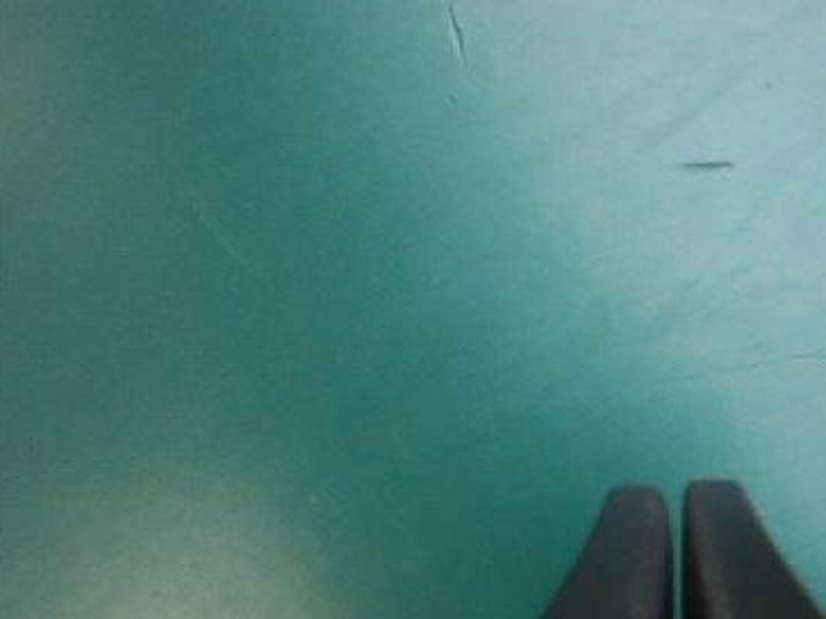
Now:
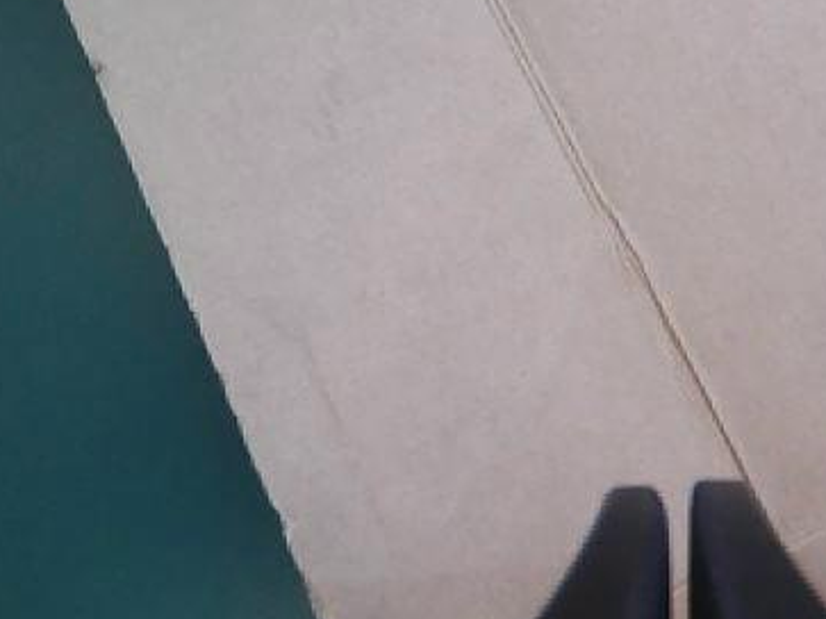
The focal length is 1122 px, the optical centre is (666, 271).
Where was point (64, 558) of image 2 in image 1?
out of view
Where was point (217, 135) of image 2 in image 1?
out of view
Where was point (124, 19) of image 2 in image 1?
out of view
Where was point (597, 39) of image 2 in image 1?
out of view
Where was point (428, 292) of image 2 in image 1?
out of view
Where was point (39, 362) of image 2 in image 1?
out of view
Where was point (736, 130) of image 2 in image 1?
out of view
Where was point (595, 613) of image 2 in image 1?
on the gripper
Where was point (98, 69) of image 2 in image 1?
out of view
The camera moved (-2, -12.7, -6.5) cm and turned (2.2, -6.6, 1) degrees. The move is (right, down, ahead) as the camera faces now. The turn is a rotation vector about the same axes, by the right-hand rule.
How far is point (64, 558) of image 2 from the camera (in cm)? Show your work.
In image 1: out of view, so can't triangulate
Depth ≈ 29.1 cm
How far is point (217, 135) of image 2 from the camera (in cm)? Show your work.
In image 1: out of view, so can't triangulate
Depth ≈ 30.2 cm
